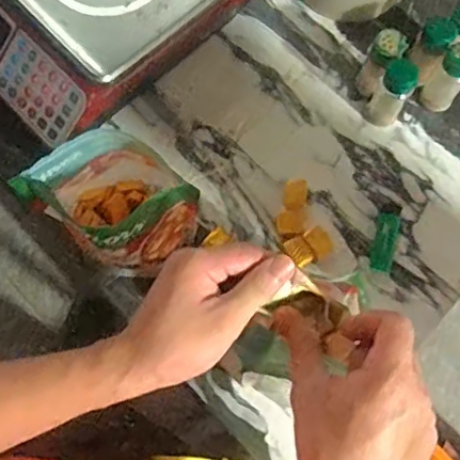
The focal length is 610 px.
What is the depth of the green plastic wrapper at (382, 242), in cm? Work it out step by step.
Edges: (391, 212), (377, 271)
Actual size ~ 6.7 cm
Size in pixels = sqrt((391 - 377)**2 + (271 - 212)**2) = 61 px
Distance = focal length * actual size / size in pixels = 610 * 6.7 / 61 = 67.0 cm
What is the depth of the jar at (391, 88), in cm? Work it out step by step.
Edges: (409, 60), (376, 126)
Actual size ~ 8.4 cm
Size in pixels = sqrt((409 - 376)**2 + (126 - 60)**2) = 74 px
Distance = focal length * actual size / size in pixels = 610 * 8.4 / 74 = 69.2 cm
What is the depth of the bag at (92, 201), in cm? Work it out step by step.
Edges: (56, 147), (177, 249)
Actual size ~ 14.7 cm
Size in pixels = sqrt((177 - 56)**2 + (249 - 147)**2) = 158 px
Distance = focal length * actual size / size in pixels = 610 * 14.7 / 158 = 56.8 cm
